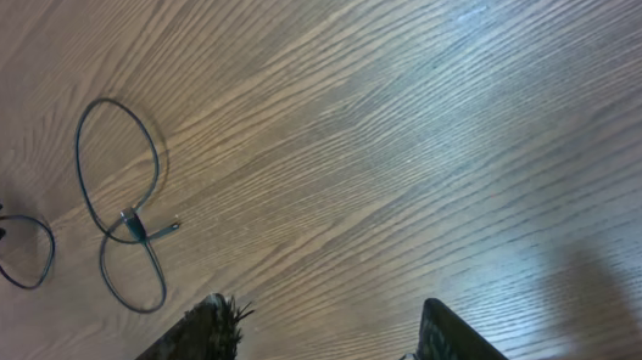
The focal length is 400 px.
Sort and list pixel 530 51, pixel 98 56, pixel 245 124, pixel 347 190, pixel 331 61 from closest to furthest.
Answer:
1. pixel 530 51
2. pixel 331 61
3. pixel 347 190
4. pixel 245 124
5. pixel 98 56

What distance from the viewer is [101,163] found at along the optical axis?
1.669 feet

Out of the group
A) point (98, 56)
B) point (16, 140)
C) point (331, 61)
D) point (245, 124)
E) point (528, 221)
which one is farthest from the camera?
point (16, 140)

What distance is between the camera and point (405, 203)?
1.155 ft

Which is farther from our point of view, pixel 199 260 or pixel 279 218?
pixel 199 260

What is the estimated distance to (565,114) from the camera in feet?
0.93

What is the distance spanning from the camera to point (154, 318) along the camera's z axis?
54.5 cm

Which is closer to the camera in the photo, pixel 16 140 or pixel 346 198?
pixel 346 198

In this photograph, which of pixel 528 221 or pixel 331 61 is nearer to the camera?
pixel 528 221

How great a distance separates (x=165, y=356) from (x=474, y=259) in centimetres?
31.9

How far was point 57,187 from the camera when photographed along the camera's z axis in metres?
0.56

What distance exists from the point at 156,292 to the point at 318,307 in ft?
0.78

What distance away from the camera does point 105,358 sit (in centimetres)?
62.1

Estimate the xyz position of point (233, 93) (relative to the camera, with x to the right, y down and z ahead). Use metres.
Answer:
(-0.088, -0.088, 0.398)

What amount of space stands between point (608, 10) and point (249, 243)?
0.38m

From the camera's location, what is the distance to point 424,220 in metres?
0.35

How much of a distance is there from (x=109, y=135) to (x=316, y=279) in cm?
31.0

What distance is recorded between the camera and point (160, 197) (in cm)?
48.0

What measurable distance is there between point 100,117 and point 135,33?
0.12 metres

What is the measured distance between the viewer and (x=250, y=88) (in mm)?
388

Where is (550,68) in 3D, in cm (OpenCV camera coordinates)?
(16.6, -8.1, 27.9)

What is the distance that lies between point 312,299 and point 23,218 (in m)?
0.49

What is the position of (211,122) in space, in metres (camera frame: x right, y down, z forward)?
(-0.115, -0.061, 0.419)
